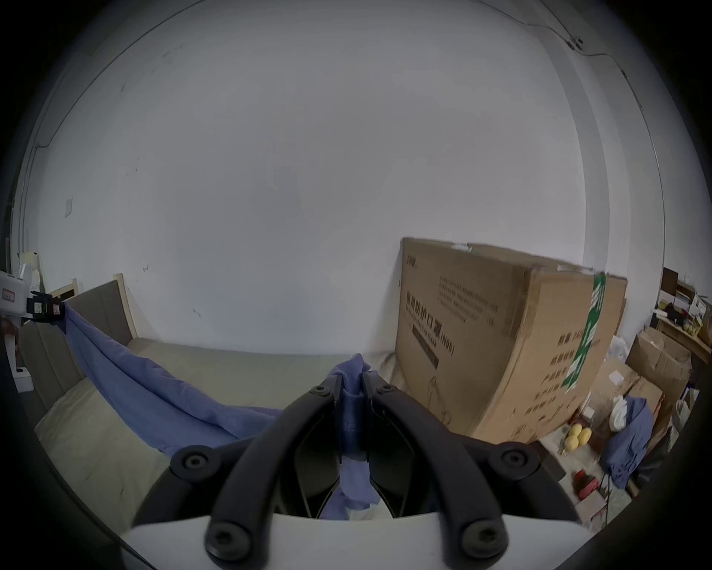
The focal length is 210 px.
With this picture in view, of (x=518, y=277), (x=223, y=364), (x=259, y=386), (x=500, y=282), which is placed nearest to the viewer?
(x=518, y=277)

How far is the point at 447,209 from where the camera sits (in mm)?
766

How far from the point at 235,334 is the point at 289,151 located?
80.7 centimetres

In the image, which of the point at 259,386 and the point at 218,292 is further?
the point at 218,292

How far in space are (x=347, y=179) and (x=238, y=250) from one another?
507 millimetres

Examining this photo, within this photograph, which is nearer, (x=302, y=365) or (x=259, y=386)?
(x=259, y=386)

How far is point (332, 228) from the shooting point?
0.760 m

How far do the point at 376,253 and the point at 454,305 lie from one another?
1.434ft

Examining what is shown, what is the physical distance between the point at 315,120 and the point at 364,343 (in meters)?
0.941

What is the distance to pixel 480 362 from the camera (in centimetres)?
30.7

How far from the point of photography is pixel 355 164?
0.701m

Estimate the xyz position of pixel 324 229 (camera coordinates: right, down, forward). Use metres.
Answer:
(-0.119, -0.210, 0.760)

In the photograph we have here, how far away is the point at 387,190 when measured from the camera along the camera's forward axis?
735mm

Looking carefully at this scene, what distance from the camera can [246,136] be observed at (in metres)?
0.630

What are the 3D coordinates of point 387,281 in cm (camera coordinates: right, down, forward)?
(12.4, -1.8, 82.9)

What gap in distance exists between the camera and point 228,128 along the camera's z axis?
60.8 centimetres

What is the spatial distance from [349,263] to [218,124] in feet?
2.767

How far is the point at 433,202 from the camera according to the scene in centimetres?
75.5

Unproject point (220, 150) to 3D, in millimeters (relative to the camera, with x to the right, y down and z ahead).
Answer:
(-561, -557, 632)

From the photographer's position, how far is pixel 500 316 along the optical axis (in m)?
0.267

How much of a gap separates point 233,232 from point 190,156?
1.459 feet

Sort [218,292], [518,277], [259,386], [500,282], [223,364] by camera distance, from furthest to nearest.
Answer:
[218,292], [223,364], [259,386], [500,282], [518,277]
